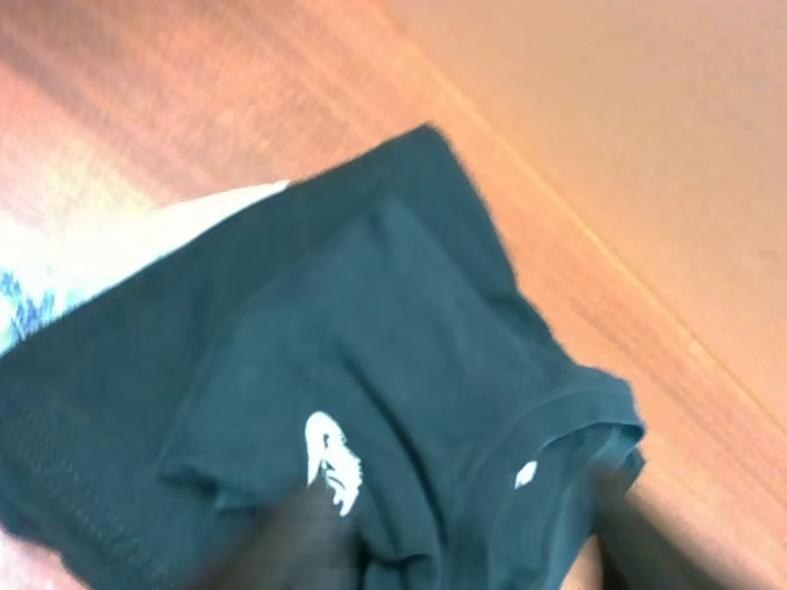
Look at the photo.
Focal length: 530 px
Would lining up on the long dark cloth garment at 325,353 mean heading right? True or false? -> False
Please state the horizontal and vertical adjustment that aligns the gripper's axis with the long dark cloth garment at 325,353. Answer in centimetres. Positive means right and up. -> -5.7, -4.5
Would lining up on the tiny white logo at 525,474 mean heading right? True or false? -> True
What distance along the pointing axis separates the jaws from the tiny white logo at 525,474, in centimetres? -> 12.0
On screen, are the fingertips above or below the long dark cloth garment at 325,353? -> Below
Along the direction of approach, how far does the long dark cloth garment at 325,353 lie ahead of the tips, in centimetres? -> 11.6
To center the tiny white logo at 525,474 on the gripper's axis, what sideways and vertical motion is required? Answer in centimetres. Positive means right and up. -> 2.9, -11.6
